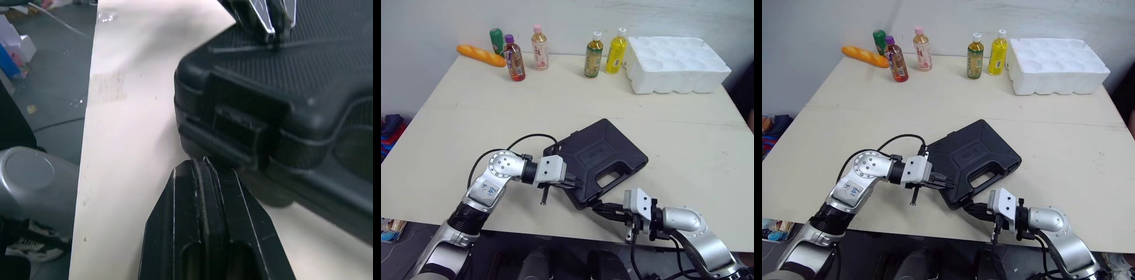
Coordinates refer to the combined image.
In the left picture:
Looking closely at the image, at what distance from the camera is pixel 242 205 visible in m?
0.063

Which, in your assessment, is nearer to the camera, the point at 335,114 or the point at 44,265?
the point at 335,114

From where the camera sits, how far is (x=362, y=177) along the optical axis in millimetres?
65

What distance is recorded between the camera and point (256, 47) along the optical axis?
0.270 feet

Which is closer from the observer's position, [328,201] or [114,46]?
[328,201]

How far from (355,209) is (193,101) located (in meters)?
0.060

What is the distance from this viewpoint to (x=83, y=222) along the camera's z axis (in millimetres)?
102

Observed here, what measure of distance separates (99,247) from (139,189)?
0.030 meters

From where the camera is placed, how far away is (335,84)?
0.067 meters

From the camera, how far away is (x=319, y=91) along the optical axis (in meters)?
0.065

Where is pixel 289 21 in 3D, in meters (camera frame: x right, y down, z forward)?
(0.038, -0.045, 0.084)

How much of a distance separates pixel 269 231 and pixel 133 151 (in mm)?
86

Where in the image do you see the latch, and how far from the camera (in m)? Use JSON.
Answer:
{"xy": [239, 125], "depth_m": 0.074}

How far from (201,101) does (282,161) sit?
3.4 centimetres

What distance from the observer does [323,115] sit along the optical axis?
2.41 inches

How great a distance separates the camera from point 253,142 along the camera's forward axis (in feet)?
0.238

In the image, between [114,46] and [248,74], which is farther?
[114,46]

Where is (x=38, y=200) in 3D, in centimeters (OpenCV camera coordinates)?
(-18.6, 7.3, 28.4)
